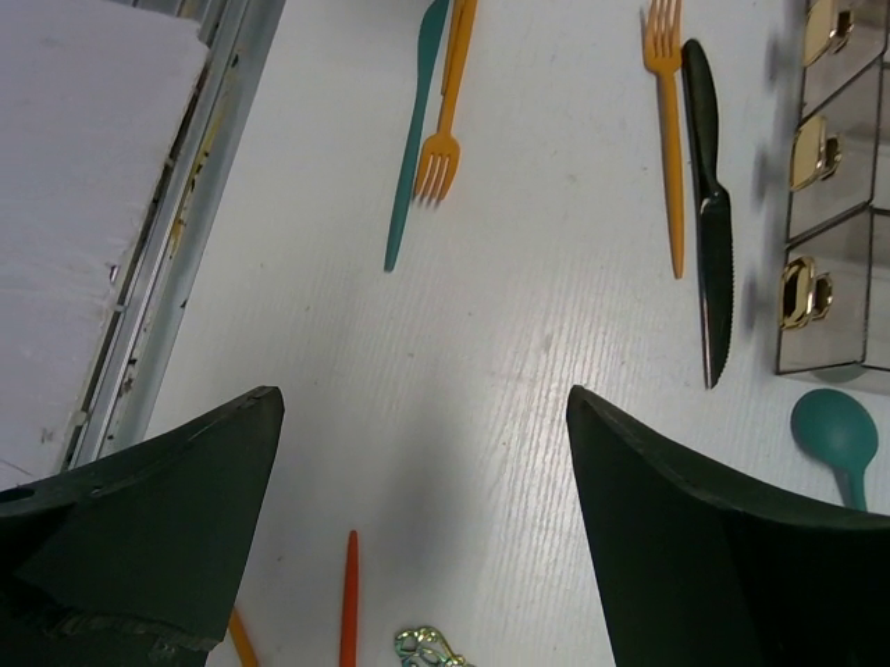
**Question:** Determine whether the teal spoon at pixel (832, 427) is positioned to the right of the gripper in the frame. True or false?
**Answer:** True.

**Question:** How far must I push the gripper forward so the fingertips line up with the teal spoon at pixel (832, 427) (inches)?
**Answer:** Estimated 2.8 inches.

